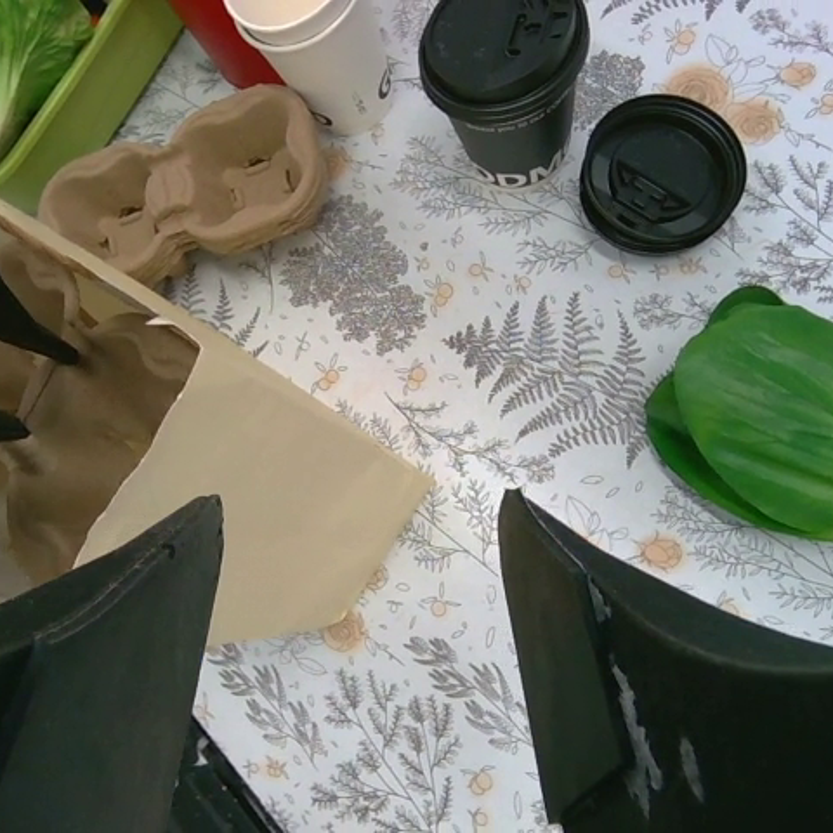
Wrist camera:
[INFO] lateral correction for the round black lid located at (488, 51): Right
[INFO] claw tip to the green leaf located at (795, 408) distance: 26.6 centimeters
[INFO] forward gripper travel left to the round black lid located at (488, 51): 29.5 centimeters
